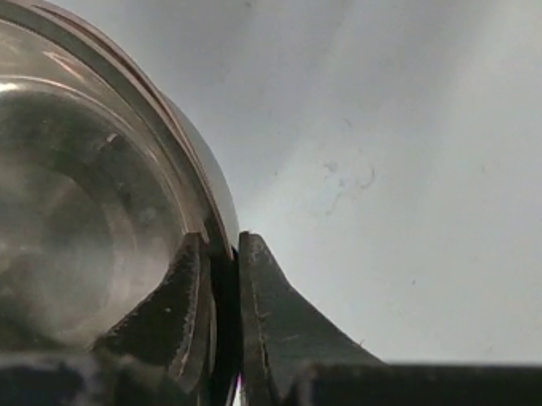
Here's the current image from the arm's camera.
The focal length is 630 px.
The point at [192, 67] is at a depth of 10 in.
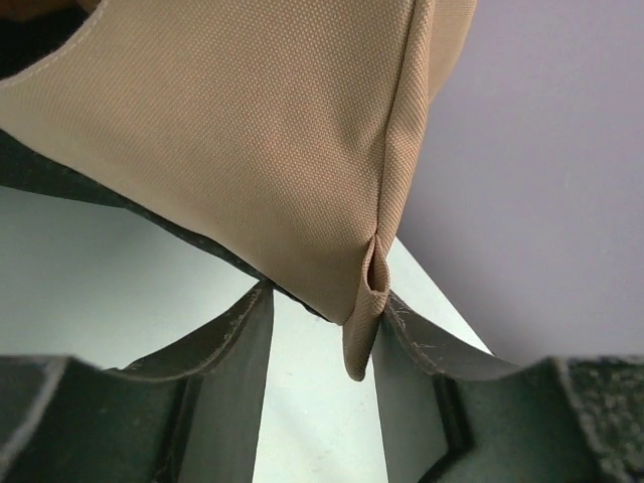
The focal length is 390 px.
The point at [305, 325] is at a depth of 14 in.
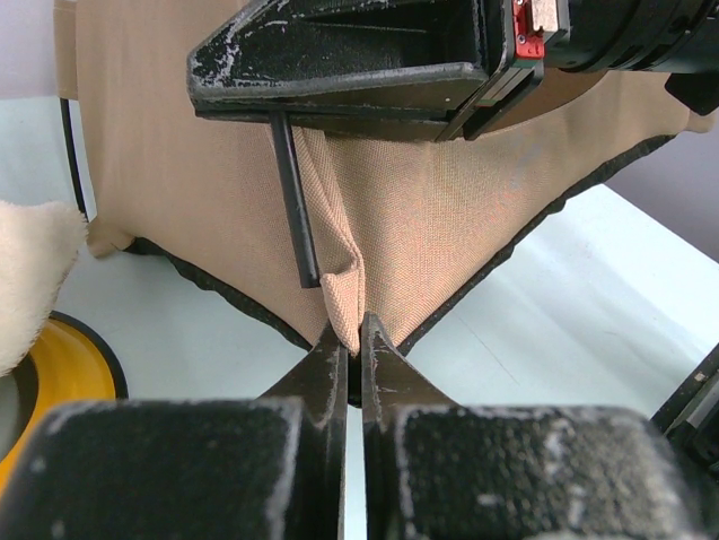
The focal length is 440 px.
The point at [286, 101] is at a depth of 5 in.
